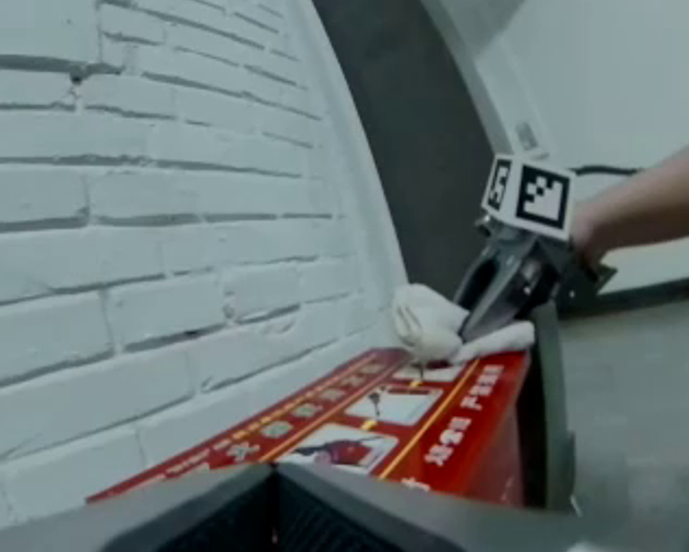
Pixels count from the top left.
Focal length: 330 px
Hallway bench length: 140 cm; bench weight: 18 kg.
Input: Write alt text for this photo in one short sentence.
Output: A hand-held gripper with black-and-white markers presses a white cloth onto a red box beside a white brick wall.
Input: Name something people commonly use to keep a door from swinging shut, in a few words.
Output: A doorstop
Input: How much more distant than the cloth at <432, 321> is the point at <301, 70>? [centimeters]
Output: Approx. 26.5 centimetres
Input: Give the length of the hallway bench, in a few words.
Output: 140 cm
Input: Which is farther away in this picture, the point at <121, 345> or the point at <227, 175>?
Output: The point at <227, 175>
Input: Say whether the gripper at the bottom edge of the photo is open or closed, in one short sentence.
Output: The gripper at the bottom edge looks closed, or very nearly so.
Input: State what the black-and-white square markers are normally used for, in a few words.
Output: Tracking position with a camera
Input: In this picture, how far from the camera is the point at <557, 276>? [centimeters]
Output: Approx. 32.2 centimetres
